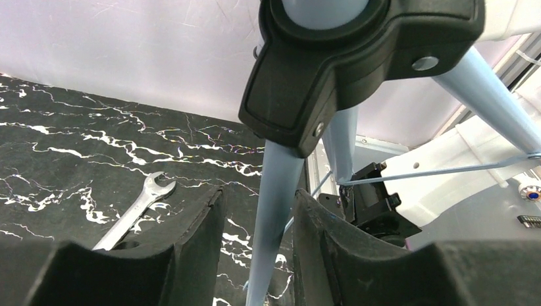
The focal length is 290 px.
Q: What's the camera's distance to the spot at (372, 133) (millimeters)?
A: 626
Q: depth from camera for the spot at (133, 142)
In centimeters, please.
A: 45.8
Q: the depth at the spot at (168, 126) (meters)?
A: 0.505
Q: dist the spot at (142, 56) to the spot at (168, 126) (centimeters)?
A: 13.0
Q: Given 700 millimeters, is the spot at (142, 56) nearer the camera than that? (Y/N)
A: Y
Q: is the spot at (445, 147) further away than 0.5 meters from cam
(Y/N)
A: N
